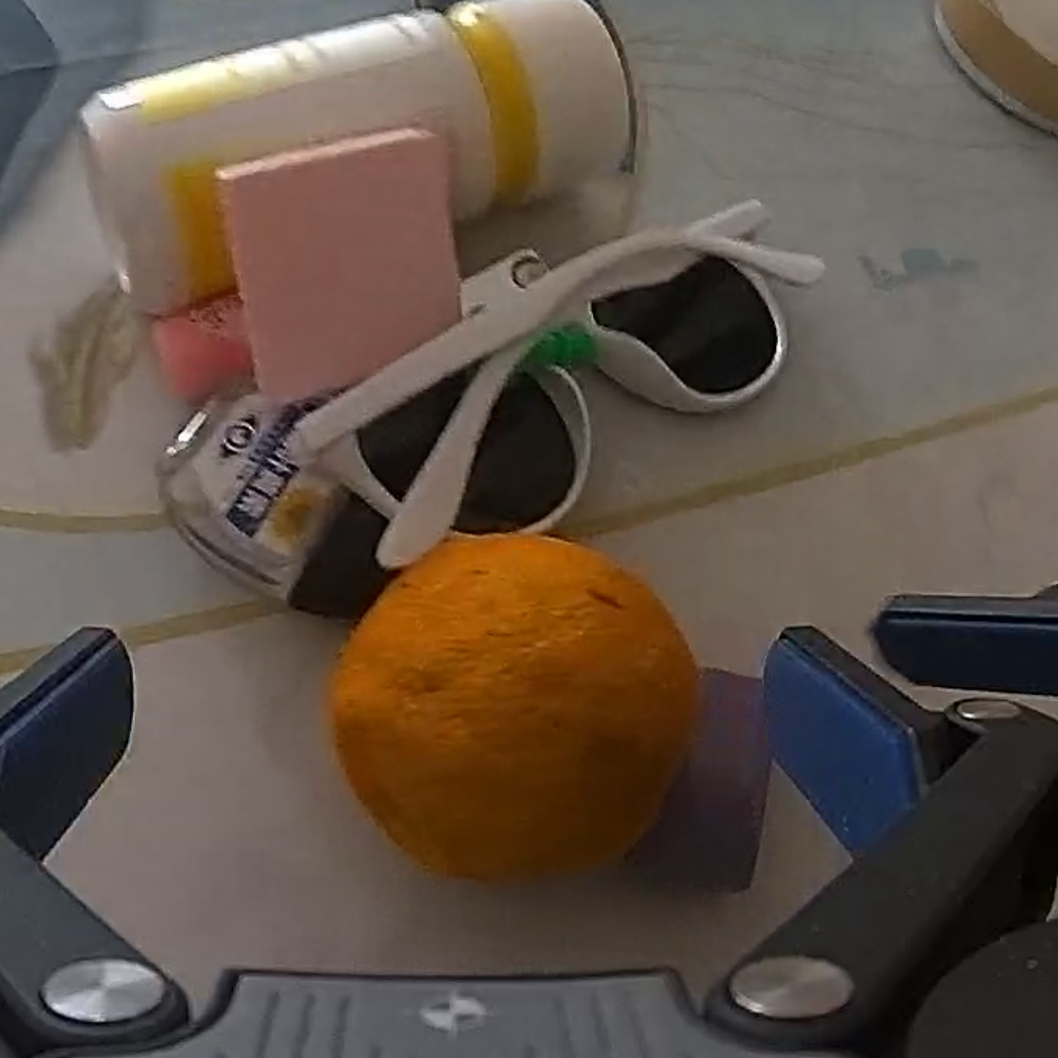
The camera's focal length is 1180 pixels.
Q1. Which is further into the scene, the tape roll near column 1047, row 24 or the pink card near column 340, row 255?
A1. The tape roll

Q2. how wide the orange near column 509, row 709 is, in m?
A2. Roughly 0.052 meters

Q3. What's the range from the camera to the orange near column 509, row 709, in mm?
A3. Roughly 150 millimeters

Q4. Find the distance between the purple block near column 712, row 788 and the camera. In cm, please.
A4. Roughly 18.5 centimeters

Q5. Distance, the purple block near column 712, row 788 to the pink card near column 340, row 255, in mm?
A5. Roughly 111 millimeters

